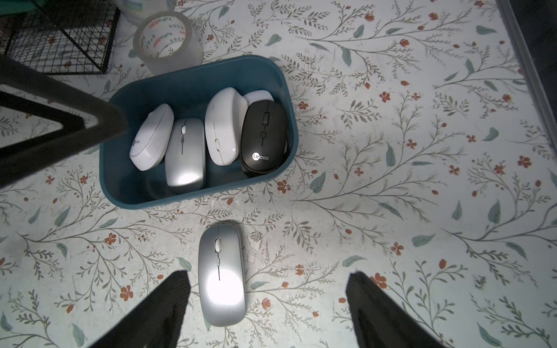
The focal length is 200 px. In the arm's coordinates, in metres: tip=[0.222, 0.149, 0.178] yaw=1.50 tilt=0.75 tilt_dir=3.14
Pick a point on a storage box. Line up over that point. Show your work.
Storage box: pixel (186, 88)
Going straight down, the gripper lands at: (279, 250)
Gap right in the picture ≈ -0.134 m
Gap up in the picture ≈ 0.209 m
Picture right, in the arm's axes = (cos(yaw), sin(yaw)) = (cos(1.50), sin(1.50)) = (0.071, 0.997)
Picture up, in the arm's axes = (-sin(yaw), cos(yaw)) = (-0.997, 0.071)
Move = gap right × picture right + gap up × picture up = -0.134 × (0.071, 0.997) + 0.209 × (-0.997, 0.071) = (-0.218, -0.119) m
New position = tip + move = (0.222, 0.149) + (-0.218, -0.119) = (0.004, 0.030) m
Length of the move = √((-0.218)² + (-0.119)²) = 0.248 m
Lined up before moving (within 0.02 m)? 0.248 ≥ 0.02, so no
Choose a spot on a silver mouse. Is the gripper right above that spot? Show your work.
Silver mouse: pixel (221, 265)
Going straight down, the gripper lands at: (279, 250)
Gap right in the picture ≈ -0.070 m
Gap up in the picture ≈ -0.015 m
Picture right, in the arm's axes = (cos(yaw), sin(yaw)) = (cos(1.50), sin(1.50)) = (0.071, 0.997)
Picture up, in the arm's axes = (-sin(yaw), cos(yaw)) = (-0.997, 0.071)
Move = gap right × picture right + gap up × picture up = -0.070 × (0.071, 0.997) + (-0.015) × (-0.997, 0.071) = (0.010, -0.071) m
New position = tip + move = (0.222, 0.149) + (0.010, -0.071) = (0.232, 0.078) m
Length of the move = √(0.010² + (-0.071)²) = 0.072 m
Lined up (within 0.02 m)? 0.072 ≥ 0.02, so no
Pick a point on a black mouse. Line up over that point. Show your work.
Black mouse: pixel (264, 129)
Going straight down, the gripper lands at: (279, 250)
Gap right in the picture ≈ -0.017 m
Gap up in the picture ≈ 0.136 m
Picture right, in the arm's axes = (cos(yaw), sin(yaw)) = (cos(1.50), sin(1.50)) = (0.071, 0.997)
Picture up, in the arm's axes = (-sin(yaw), cos(yaw)) = (-0.997, 0.071)
Move = gap right × picture right + gap up × picture up = -0.017 × (0.071, 0.997) + 0.136 × (-0.997, 0.071) = (-0.137, -0.007) m
New position = tip + move = (0.222, 0.149) + (-0.137, -0.007) = (0.085, 0.142) m
Length of the move = √((-0.137)² + (-0.007)²) = 0.137 m
Lined up before moving (within 0.02 m)? 0.137 ≥ 0.02, so no
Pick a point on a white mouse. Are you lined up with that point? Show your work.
White mouse: pixel (227, 108)
Going straight down, the gripper lands at: (279, 250)
Gap right in the picture ≈ -0.068 m
Gap up in the picture ≈ 0.172 m
Picture right, in the arm's axes = (cos(yaw), sin(yaw)) = (cos(1.50), sin(1.50)) = (0.071, 0.997)
Picture up, in the arm's axes = (-sin(yaw), cos(yaw)) = (-0.997, 0.071)
Move = gap right × picture right + gap up × picture up = -0.068 × (0.071, 0.997) + 0.172 × (-0.997, 0.071) = (-0.176, -0.056) m
New position = tip + move = (0.222, 0.149) + (-0.176, -0.056) = (0.046, 0.093) m
Length of the move = √((-0.176)² + (-0.056)²) = 0.185 m
Lined up (within 0.02 m)? 0.185 ≥ 0.02, so no
